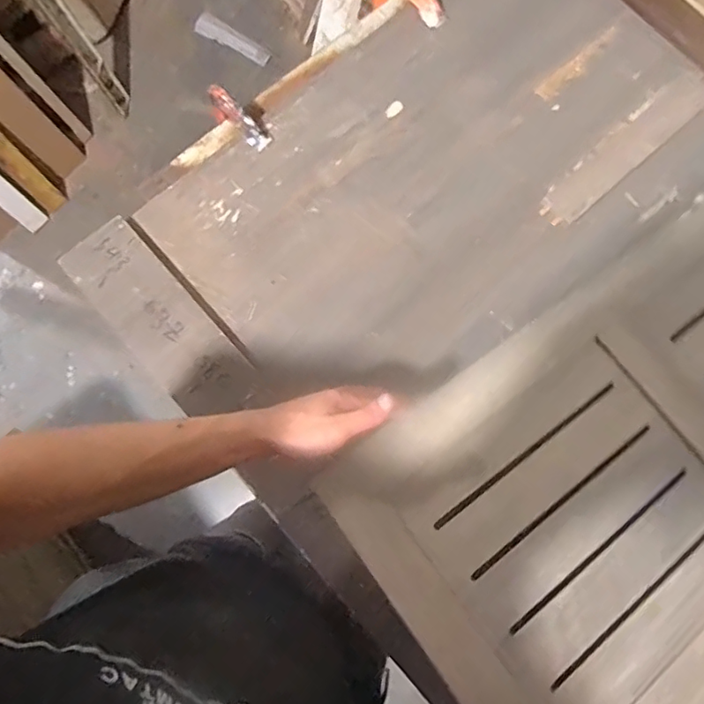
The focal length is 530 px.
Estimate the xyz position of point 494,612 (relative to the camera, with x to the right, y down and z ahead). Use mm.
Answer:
(137, 249, 490)

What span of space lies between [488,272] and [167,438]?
447mm

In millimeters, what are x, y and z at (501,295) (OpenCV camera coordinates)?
(195, -72, 675)

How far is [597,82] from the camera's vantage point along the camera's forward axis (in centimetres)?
73.7

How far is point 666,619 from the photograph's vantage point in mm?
490

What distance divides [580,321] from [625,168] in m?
0.26

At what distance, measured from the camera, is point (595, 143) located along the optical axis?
0.71 m

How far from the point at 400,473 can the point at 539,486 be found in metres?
0.15

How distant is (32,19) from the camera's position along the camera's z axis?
160.3cm

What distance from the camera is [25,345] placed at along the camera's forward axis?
150.5cm

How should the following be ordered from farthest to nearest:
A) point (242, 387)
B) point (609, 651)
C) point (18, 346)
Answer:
1. point (18, 346)
2. point (242, 387)
3. point (609, 651)

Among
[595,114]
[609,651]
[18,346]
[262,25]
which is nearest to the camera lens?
[609,651]

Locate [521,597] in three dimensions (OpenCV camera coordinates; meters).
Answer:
(0.165, 0.238, 0.494)

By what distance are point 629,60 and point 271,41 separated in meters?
1.55

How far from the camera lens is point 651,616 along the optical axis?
489mm

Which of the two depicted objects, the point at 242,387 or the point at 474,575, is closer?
the point at 474,575

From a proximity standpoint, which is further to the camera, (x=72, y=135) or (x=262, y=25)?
(x=262, y=25)

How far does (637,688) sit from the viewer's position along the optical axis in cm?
46.5

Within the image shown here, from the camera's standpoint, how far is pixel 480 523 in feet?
1.69

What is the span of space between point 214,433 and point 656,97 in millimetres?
735

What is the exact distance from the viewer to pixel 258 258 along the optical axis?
2.290ft

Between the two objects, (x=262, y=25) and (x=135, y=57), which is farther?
(x=262, y=25)

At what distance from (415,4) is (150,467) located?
72.3 centimetres
